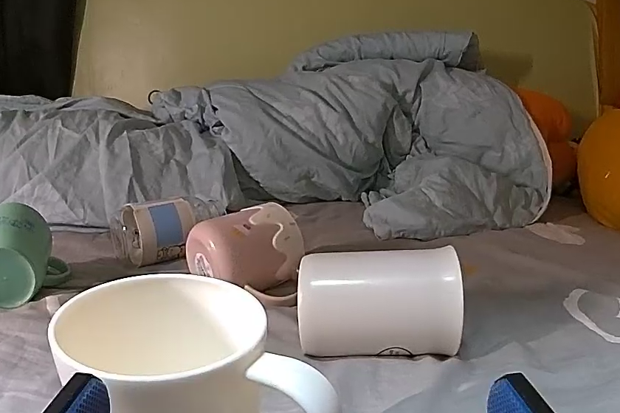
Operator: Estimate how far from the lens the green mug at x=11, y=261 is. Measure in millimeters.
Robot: Approximately 375 millimeters
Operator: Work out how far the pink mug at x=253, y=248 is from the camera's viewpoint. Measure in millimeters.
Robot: Approximately 410 millimeters
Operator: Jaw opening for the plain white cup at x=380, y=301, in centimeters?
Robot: Approximately 7.2 centimeters
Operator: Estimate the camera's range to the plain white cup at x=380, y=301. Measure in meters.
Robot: Approximately 0.295 meters
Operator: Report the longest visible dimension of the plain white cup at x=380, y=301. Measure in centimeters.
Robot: Approximately 11.0 centimeters
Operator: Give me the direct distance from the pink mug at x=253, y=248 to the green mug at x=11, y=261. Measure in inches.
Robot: Approximately 9.4 inches
